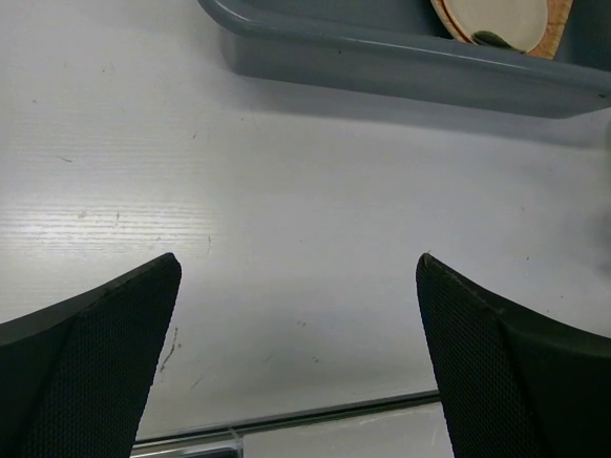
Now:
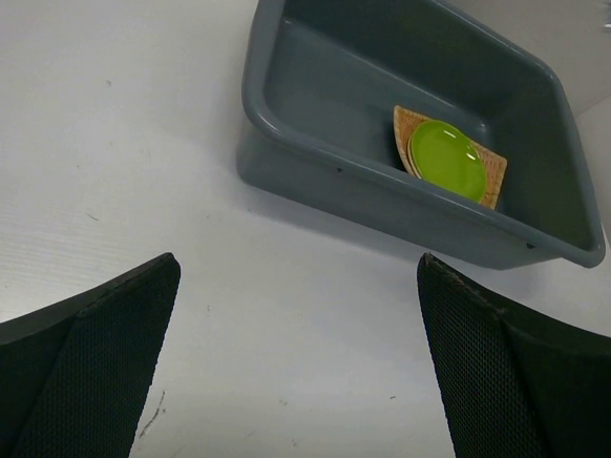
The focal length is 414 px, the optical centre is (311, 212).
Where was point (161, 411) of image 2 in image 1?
[176, 346]
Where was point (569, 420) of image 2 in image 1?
on the gripper
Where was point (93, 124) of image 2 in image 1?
[39, 44]
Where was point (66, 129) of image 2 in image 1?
[9, 57]
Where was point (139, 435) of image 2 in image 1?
[158, 371]
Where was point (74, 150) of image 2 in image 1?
[24, 83]
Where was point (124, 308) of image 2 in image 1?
on the gripper
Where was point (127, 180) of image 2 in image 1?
[94, 108]
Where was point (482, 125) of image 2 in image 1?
out of view
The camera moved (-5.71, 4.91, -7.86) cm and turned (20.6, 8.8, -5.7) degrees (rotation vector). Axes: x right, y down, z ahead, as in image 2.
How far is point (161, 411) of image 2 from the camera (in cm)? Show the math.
Same point in image 1: (176, 346)
Lens distortion: small
Corrected for the turn = (176, 346) rotated by (-20.6, -8.8, 5.7) degrees = (35, 538)
Disparity in y = 538 − 411 = 127 px
Pixels from centre = 538 − 212 = 326 px
Depth = (focal length × move down − pixels from centre × move ahead) ÷ disparity = (414 × 4.91 − 326 × (-7.86)) ÷ 127 = (2032.74 − (-2562.36)) ÷ 127 = 4595.1 ÷ 127 = 36.2 cm
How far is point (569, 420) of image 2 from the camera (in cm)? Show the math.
Same point in image 1: it moves with the camera, so can't triangulate
Depth by eye ≈ 6.1 cm
